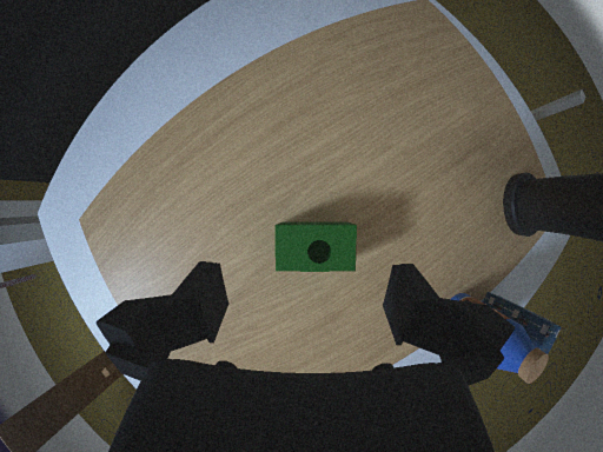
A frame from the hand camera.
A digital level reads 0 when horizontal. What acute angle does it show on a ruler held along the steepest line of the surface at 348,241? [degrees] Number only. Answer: 0
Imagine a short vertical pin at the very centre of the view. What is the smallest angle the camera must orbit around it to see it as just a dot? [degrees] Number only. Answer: 4
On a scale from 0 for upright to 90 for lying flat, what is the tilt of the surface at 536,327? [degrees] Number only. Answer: 0
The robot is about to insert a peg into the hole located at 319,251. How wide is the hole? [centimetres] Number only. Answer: 2
